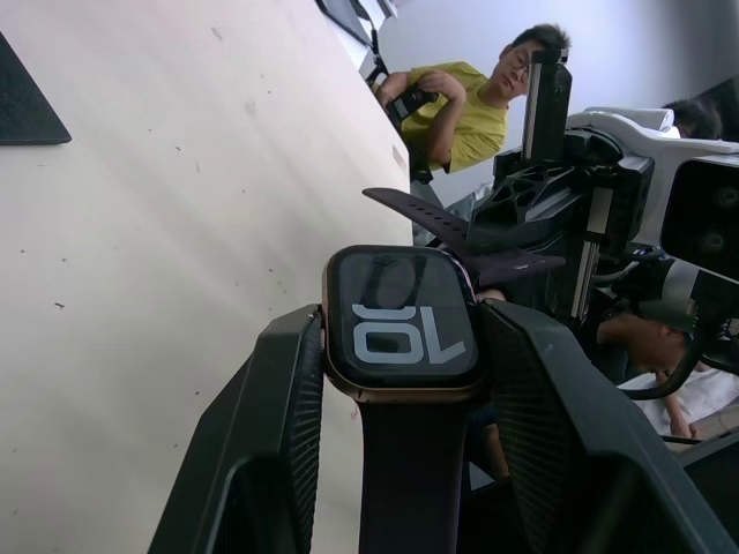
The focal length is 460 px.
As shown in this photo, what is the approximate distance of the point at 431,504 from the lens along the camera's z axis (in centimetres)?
9.0

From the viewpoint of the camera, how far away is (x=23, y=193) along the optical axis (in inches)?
5.36

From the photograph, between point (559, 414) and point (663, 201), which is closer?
point (559, 414)

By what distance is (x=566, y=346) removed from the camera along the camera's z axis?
0.238 ft

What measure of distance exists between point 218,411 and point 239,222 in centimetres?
17.3

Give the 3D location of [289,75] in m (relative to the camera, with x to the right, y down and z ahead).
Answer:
(-0.070, -0.175, 0.392)

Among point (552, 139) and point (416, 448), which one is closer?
point (416, 448)

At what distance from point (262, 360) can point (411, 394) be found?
3.0 cm

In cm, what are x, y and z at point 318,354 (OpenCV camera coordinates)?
(-1.1, 1.6, 9.4)

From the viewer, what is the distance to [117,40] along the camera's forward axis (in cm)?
20.8

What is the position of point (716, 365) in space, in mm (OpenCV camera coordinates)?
(199, 50, 259)

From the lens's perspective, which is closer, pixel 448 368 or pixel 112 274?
pixel 448 368

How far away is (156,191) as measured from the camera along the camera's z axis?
18.6cm

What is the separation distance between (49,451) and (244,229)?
136mm

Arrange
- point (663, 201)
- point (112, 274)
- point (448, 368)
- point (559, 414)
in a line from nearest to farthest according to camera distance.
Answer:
1. point (559, 414)
2. point (448, 368)
3. point (112, 274)
4. point (663, 201)

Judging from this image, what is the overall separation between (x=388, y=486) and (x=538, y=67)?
0.519 feet

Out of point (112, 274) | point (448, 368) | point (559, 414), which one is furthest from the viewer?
point (112, 274)

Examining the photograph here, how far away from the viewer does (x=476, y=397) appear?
89 mm

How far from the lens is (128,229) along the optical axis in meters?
0.164

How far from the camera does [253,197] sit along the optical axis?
0.819ft

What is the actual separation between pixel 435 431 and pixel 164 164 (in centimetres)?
16.9

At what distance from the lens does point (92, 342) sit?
0.437ft

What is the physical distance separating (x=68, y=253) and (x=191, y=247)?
0.171 ft
